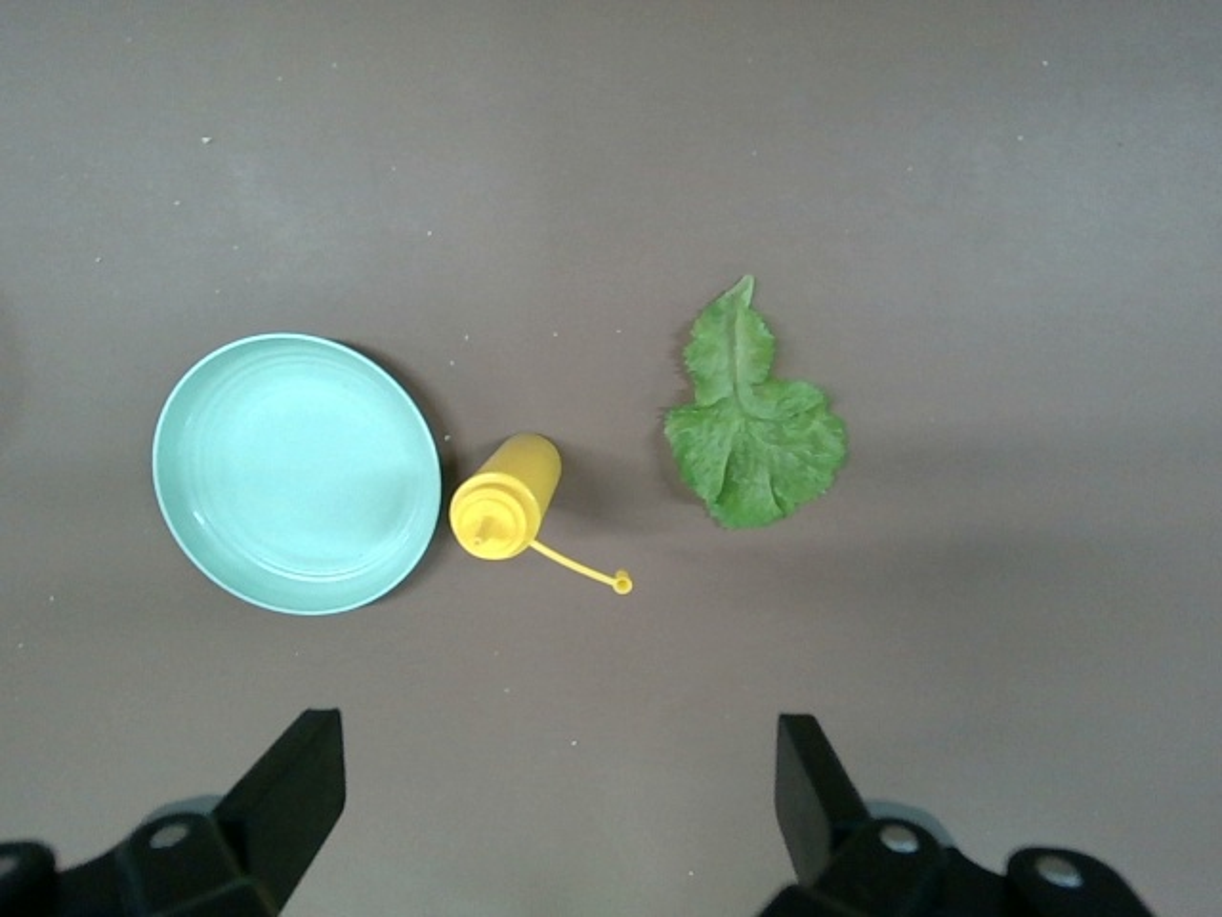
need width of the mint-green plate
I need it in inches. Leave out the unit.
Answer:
7.8
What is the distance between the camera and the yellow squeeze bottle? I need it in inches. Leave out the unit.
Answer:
14.8
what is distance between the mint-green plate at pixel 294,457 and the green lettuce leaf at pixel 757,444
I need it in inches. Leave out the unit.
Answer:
12.8
